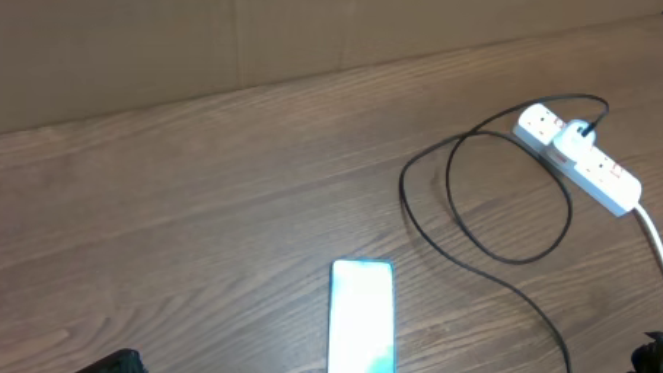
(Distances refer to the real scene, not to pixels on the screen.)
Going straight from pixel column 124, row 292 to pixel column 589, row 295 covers 57.3 cm.
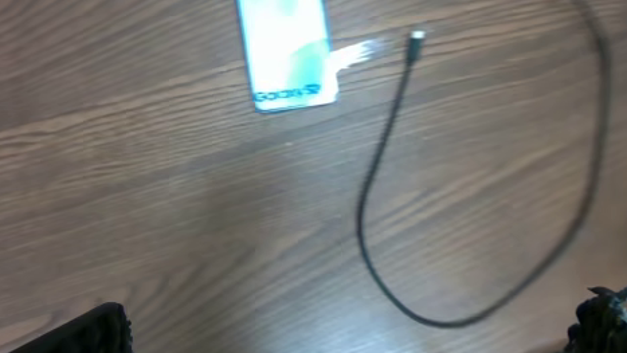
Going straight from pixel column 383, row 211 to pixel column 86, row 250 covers 27.0 cm.
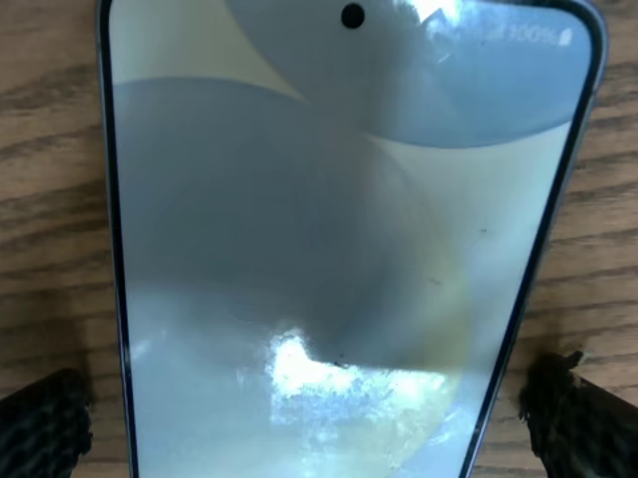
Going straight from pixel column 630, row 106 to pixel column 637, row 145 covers 0.7 cm.
